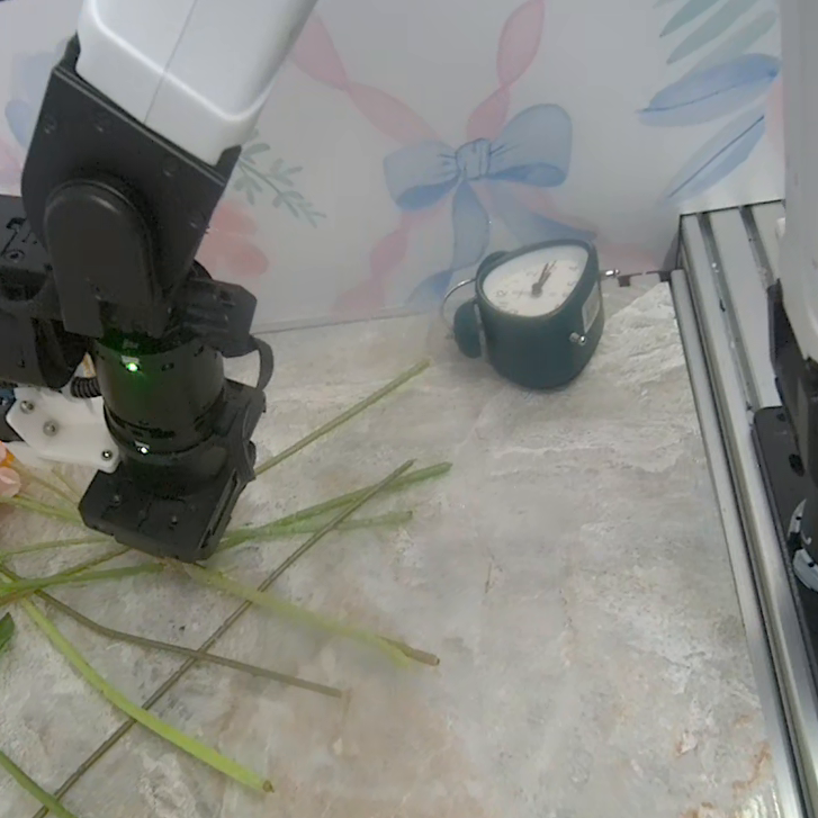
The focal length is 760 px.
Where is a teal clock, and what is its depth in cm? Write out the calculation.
Location: (524, 311)
Edges: (448, 323), (602, 311)
Size in pixels = √((602 − 448)² + (323 − 311)²) = 154 px
Actual size ≈ 10.1 cm
Depth = focal length × actual size ÷ size in pixels = 760 × 10.1 ÷ 154 = 49.8 cm
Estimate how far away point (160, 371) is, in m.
0.307
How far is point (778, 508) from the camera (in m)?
0.408
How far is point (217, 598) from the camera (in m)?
0.466
